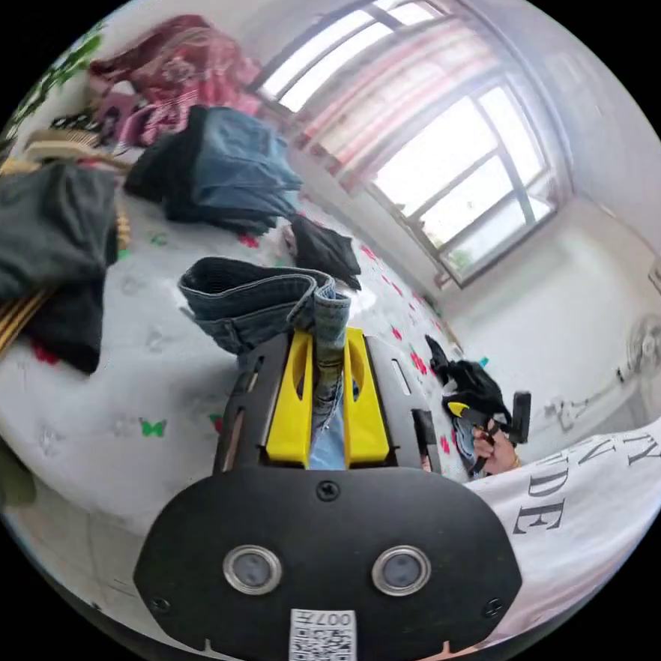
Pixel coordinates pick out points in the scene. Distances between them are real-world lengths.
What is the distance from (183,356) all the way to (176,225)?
364mm

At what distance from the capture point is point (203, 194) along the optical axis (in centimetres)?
34.8

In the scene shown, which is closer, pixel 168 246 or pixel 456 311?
pixel 168 246

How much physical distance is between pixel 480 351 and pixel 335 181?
6.810 ft

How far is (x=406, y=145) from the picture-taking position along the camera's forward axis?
1.261 meters

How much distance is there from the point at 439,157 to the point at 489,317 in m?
1.696

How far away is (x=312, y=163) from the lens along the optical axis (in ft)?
4.361

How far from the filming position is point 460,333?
206.8 centimetres

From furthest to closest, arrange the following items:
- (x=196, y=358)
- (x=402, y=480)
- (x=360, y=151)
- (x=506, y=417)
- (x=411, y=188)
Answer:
(x=411, y=188)
(x=360, y=151)
(x=506, y=417)
(x=196, y=358)
(x=402, y=480)

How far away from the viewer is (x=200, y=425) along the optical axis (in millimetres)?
248

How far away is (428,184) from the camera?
65.73 inches

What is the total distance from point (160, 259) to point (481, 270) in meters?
2.370

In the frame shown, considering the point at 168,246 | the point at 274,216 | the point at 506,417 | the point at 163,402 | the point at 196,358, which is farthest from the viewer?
the point at 506,417

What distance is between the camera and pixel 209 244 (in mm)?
462

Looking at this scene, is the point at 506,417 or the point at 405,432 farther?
the point at 506,417

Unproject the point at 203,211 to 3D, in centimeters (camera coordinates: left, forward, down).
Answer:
(31.2, 41.2, -28.9)

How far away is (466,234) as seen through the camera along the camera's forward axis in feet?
6.547

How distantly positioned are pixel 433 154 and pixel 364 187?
0.848 meters

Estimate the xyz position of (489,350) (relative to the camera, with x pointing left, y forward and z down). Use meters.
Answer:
(-1.580, 1.728, 0.200)

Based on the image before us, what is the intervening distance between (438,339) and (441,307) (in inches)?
38.67

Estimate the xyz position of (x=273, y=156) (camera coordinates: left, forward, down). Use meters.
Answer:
(0.153, 0.430, -0.459)

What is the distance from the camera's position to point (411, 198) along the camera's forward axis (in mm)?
1790

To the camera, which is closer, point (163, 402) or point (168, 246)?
point (163, 402)
